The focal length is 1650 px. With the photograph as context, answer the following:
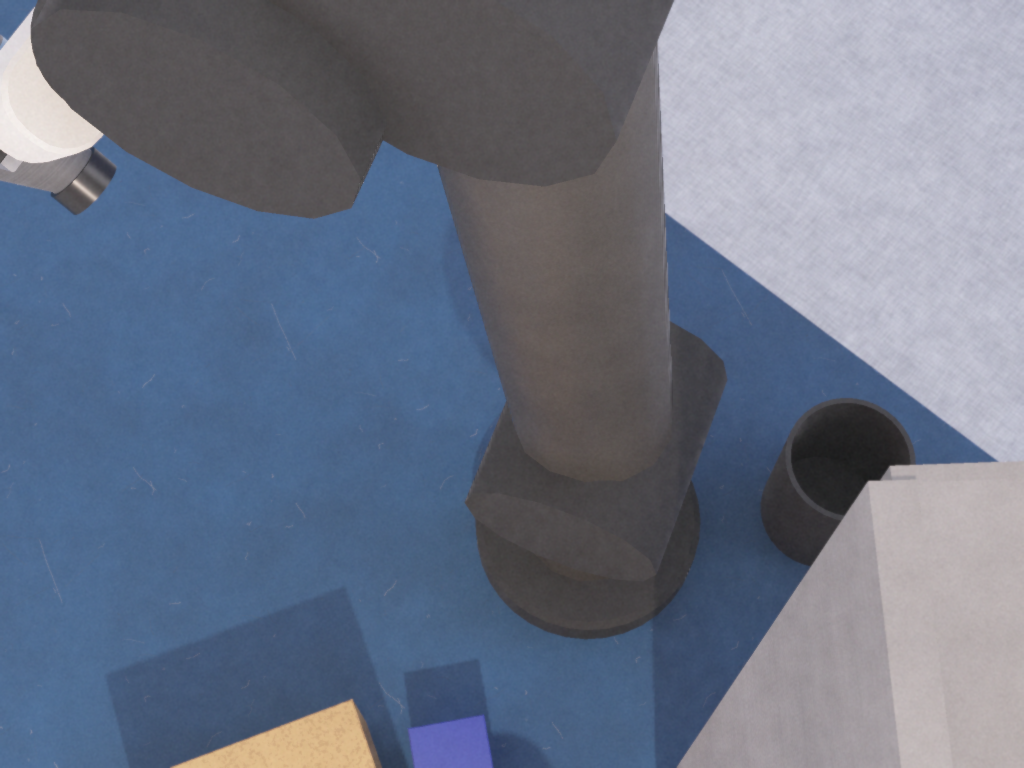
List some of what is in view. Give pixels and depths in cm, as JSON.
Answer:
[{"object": "mug", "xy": [828, 472], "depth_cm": 102.1}]

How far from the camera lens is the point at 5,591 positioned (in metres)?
1.00

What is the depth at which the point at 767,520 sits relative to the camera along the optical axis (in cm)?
100.0

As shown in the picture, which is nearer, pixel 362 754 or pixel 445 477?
pixel 362 754

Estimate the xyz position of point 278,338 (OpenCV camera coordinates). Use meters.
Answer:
(-0.150, -0.029, 1.060)

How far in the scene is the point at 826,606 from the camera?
41.7 cm

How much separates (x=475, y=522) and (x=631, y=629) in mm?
113

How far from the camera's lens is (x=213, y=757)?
0.88 meters

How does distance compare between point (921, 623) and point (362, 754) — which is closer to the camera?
point (921, 623)

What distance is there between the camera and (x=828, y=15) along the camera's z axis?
82.11 inches

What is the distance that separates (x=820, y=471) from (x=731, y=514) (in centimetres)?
6.2

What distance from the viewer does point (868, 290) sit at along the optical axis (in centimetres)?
195.4

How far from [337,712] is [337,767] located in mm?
29

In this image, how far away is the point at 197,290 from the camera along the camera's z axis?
1072 millimetres

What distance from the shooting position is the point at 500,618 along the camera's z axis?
995 mm

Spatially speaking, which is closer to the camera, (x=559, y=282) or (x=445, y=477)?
(x=559, y=282)

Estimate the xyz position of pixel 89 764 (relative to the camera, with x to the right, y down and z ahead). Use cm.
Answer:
(-24.8, 22.4, 96.8)

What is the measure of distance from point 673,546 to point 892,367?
1015 mm
